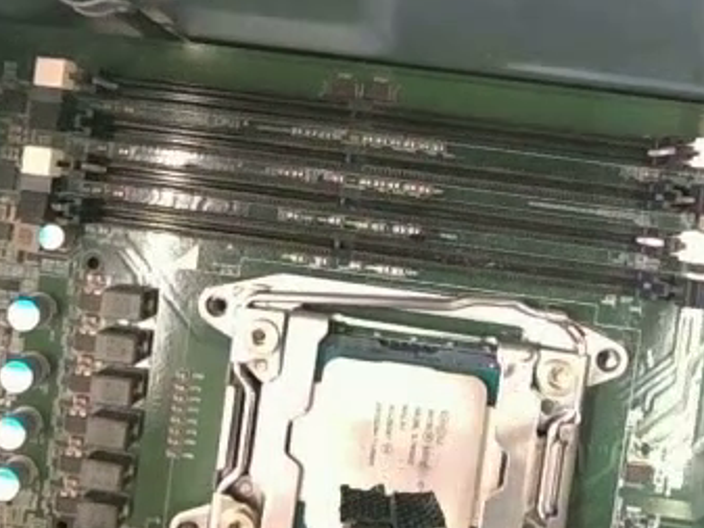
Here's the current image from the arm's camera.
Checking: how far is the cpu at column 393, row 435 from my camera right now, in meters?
Approximately 0.198 m.
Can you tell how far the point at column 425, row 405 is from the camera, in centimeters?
The point at column 425, row 405 sits about 19.7 cm away.
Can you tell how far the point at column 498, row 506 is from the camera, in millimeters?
The point at column 498, row 506 sits about 199 mm away.
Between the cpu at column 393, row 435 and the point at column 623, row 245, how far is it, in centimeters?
It's about 7.1 cm.
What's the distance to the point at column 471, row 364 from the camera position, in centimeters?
Estimated at 19.8 cm.
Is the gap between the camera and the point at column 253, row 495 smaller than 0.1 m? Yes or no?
No.
